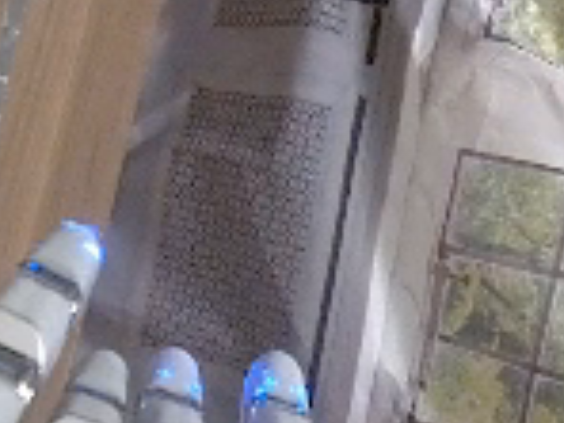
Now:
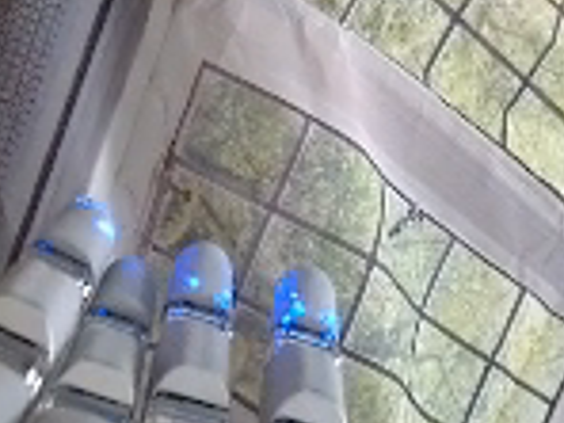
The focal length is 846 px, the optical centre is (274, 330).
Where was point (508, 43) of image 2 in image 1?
out of view
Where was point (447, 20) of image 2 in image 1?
out of view
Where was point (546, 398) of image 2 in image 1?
out of view
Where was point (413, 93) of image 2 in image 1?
out of view
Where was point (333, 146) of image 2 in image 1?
out of view
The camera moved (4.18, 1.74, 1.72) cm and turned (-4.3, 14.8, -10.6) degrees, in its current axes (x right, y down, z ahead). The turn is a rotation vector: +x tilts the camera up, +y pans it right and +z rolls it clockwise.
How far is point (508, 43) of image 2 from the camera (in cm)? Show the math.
In image 1: out of view, so can't triangulate
Depth ≈ 56.9 cm
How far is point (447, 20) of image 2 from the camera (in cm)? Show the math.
In image 1: out of view, so can't triangulate
Depth ≈ 55.0 cm
